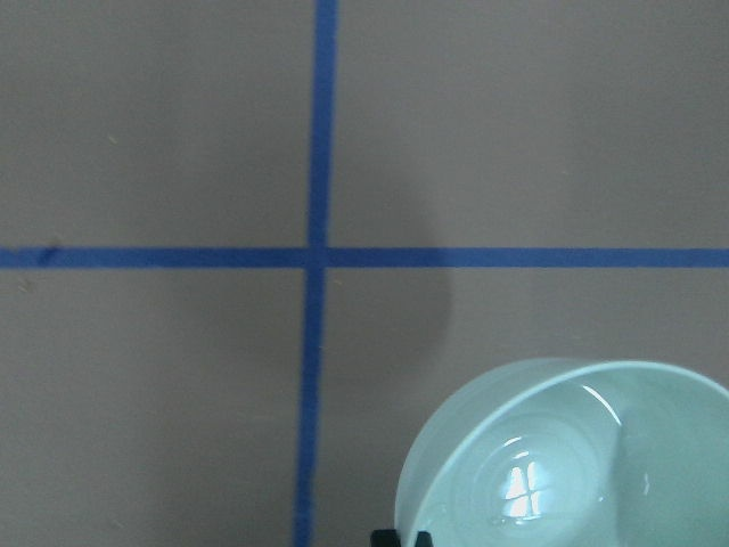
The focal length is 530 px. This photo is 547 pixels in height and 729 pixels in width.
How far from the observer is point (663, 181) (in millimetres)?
267

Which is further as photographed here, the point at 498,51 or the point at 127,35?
the point at 498,51

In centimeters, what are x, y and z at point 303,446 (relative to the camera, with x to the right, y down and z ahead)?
(-3.1, 8.7, 27.1)

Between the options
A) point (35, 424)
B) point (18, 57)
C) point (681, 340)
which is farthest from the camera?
point (681, 340)

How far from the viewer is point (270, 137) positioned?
240 millimetres

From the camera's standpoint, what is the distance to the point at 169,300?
24.8cm

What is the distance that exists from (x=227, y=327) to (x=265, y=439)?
0.202 ft

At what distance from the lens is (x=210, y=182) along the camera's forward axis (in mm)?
240

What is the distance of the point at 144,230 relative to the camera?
0.24m

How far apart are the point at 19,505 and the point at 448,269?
24.1cm

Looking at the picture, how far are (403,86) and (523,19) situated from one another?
0.208ft

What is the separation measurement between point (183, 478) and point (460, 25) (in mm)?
256

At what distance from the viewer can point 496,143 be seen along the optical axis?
0.25m

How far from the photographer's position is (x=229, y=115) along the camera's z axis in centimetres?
23.6

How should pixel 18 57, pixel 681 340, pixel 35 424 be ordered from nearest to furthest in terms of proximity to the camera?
pixel 18 57 → pixel 35 424 → pixel 681 340

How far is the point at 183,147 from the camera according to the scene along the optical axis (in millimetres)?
236

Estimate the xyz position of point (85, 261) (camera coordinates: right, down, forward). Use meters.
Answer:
(-0.127, -0.006, 0.240)

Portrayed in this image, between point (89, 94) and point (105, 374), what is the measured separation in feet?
0.42

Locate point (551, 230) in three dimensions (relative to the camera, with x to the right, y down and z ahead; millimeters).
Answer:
(94, -23, 265)

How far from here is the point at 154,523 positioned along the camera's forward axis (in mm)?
269

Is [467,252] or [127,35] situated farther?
[467,252]

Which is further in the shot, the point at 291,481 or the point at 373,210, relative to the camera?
the point at 291,481

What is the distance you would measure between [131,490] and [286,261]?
0.14 m
